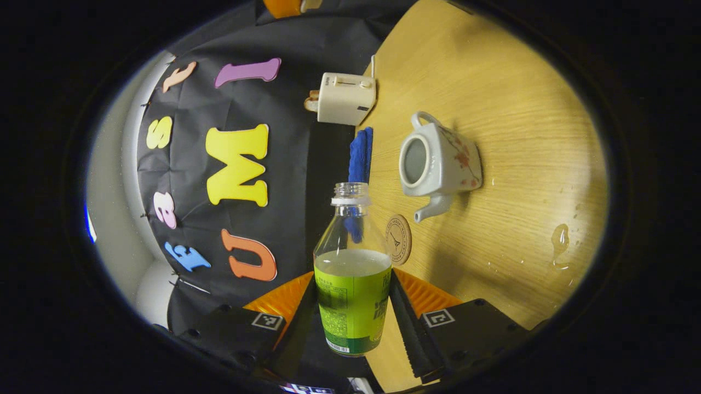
Prompt: I'd like to know the distance between the round cork coaster seen at (x=398, y=239) and the point at (x=251, y=202).
1) 267 mm 2) 567 mm
Response: 2)

Prompt: From the camera's point of view, how much farther is the round cork coaster seen at (x=398, y=239) than the green label seen at (x=352, y=284)?
1) 291 mm 2) 547 mm 3) 154 mm 4) 82 mm
Response: 3)

Prompt: For this image, is the point at (x=347, y=98) less than 800 mm away from the camera?
1) Yes 2) No
Response: 1)

